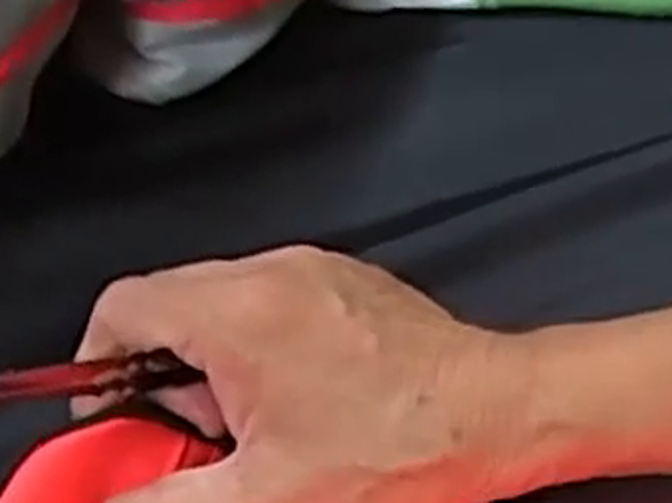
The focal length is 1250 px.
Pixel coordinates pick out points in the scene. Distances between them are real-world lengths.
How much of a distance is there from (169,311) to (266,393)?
35mm

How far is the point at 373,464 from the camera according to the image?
32.8cm

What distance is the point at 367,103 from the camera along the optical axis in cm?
53.3

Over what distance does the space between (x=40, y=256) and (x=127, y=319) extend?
0.150 m

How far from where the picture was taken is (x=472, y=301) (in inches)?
17.11

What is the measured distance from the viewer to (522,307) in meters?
0.432

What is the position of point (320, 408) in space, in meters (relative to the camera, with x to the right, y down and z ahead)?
(-0.003, 0.041, 0.332)

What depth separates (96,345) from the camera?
364 mm

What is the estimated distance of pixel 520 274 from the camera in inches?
17.20

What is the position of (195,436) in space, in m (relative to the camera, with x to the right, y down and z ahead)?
(-0.039, 0.053, 0.375)

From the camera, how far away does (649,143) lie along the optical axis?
0.465m

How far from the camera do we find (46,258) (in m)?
0.494

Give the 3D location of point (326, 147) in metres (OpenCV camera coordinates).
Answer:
(-0.003, -0.043, 0.522)

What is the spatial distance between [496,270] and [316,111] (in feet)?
0.430

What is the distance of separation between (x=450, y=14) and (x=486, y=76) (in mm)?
44

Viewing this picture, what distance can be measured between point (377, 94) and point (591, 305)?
0.157 metres

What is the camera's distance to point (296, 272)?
13.73 inches
